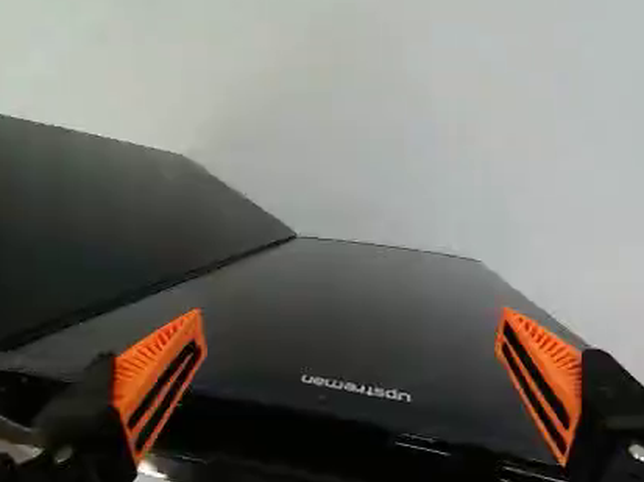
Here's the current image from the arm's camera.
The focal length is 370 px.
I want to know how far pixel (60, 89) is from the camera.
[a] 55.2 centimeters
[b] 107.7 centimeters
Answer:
b
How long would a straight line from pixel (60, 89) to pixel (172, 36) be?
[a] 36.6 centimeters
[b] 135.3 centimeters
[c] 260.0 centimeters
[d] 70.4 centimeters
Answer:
a
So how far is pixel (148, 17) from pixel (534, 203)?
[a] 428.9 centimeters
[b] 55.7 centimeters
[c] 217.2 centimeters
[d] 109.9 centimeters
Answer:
d
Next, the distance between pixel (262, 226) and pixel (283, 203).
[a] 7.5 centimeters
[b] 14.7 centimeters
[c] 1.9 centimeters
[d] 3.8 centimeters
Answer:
b
